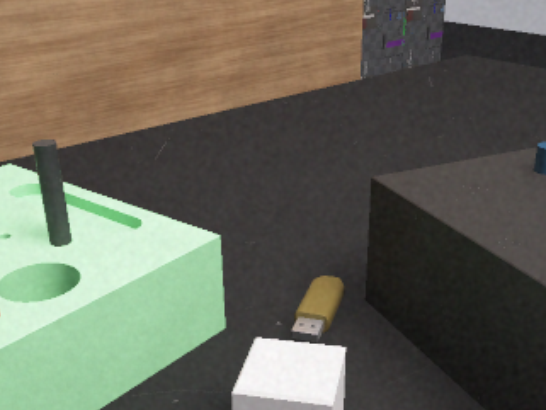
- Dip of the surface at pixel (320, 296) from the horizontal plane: 1 degree
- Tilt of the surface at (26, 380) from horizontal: 90 degrees
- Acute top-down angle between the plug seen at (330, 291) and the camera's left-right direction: 73 degrees
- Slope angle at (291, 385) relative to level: 0 degrees
